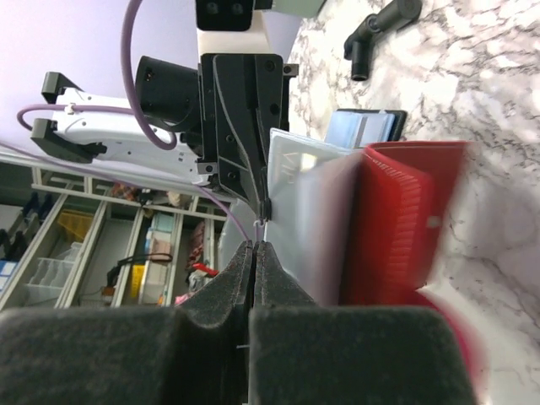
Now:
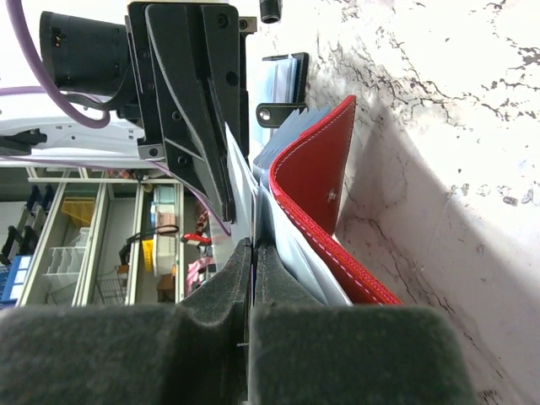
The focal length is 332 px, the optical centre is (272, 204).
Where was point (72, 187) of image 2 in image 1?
[72, 200]
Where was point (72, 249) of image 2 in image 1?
[60, 262]
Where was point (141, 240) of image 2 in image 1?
[132, 264]
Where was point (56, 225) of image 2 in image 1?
[48, 236]
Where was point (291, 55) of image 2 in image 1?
[385, 111]
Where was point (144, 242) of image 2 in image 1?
[135, 267]
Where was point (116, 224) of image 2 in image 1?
[108, 245]
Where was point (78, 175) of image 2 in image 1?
[82, 189]
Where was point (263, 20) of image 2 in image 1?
[353, 78]
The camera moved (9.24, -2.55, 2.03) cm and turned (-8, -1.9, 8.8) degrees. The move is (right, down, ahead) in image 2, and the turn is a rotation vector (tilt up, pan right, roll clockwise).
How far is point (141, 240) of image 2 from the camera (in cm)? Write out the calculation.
In image 1: (132, 264)
Lens distortion: small
With the camera's turn undone = (132, 264) rotated by (8, 1.9, -8.8) degrees = (154, 236)
Parallax in x = 154 - 141 = 13 px
Pixels from centre = 154 - 272 = -118 px
Depth = (focal length × move right - pixels from centre × move ahead) / parallax = (332 × 9.24 - (-118) × 2.03) / 13 = (3067.68 - (-239.54)) / 13 = 3307.22 / 13 = 254.4 cm
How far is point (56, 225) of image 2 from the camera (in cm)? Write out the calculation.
In image 1: (48, 236)
Lens distortion: small
With the camera's turn undone = (48, 236) rotated by (8, 1.9, -8.8) degrees = (70, 222)
Parallax in x = 70 - 56 = 14 px
Pixels from centre = 70 - 272 = -202 px
Depth = (focal length × move right - pixels from centre × move ahead) / parallax = (332 × 9.24 - (-202) × 2.03) / 14 = (3067.68 - (-410.06)) / 14 = 3477.74 / 14 = 248.4 cm
